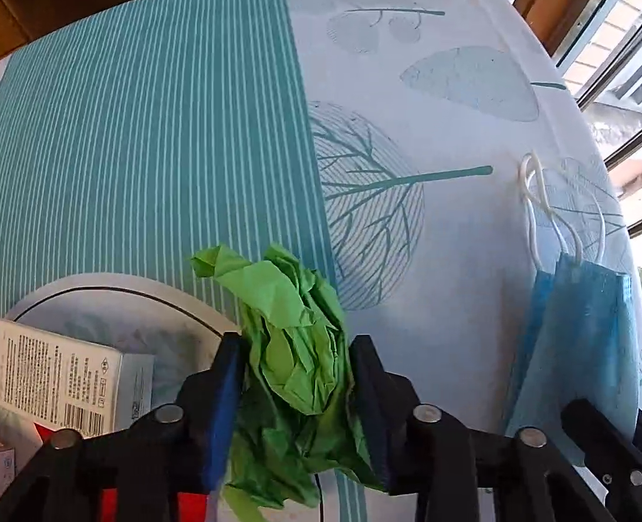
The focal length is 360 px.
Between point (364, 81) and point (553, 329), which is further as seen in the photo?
point (364, 81)

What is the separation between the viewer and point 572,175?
0.16 metres

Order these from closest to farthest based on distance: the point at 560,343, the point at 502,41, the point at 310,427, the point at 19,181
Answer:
the point at 310,427, the point at 560,343, the point at 19,181, the point at 502,41

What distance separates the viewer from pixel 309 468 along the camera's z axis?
10.1 centimetres

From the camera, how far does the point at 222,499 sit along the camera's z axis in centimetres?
12.0

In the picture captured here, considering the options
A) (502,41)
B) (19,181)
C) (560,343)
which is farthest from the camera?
(502,41)

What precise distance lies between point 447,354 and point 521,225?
71 mm

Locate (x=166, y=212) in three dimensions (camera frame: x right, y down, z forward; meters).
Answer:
(-0.067, -0.021, 0.148)

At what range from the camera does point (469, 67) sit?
174 millimetres

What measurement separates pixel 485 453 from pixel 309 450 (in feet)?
0.17

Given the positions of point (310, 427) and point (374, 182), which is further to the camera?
point (374, 182)

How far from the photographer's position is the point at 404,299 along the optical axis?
0.14 meters

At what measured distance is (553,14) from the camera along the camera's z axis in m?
0.41

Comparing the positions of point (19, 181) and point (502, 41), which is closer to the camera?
point (19, 181)

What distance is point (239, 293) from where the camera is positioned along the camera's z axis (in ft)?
0.33

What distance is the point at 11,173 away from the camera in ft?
0.50

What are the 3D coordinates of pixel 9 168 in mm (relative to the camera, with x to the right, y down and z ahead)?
(-187, -57, 153)

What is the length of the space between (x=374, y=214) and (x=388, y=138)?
3.9 centimetres

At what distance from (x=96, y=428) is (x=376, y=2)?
262 mm

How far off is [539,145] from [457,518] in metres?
0.18

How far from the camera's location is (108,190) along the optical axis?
0.493 ft

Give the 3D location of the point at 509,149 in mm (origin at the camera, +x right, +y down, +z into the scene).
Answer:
(97, -56, 162)

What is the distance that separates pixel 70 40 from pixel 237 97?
15.9 cm
